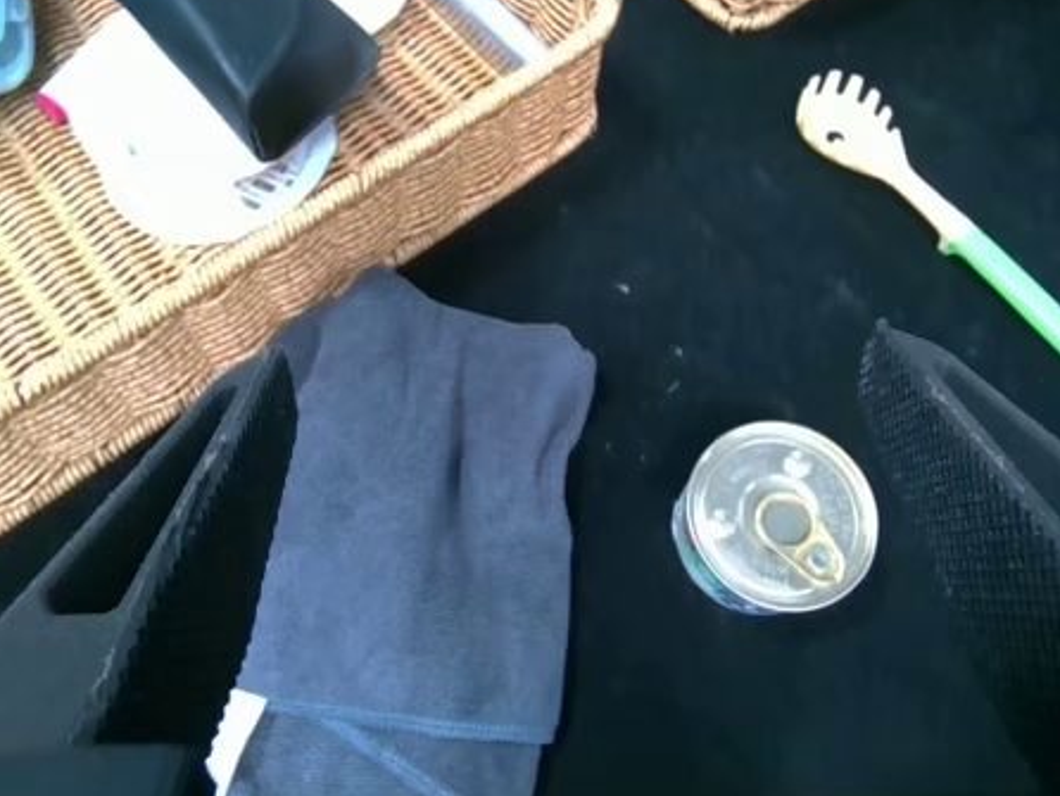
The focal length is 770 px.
Which has more distance from the camera: the slotted spatula or the can? Reply in plain English. -> That's the slotted spatula.
The can: how wide? No need to be exact. Reply in plain English. -> Somewhere near 68 mm.
Estimate the distance that separates the grey cloth at pixel (405, 656) and the can at pixel (775, 512). No need to be exact. Reply in plain English. -> Estimated: 137 mm.
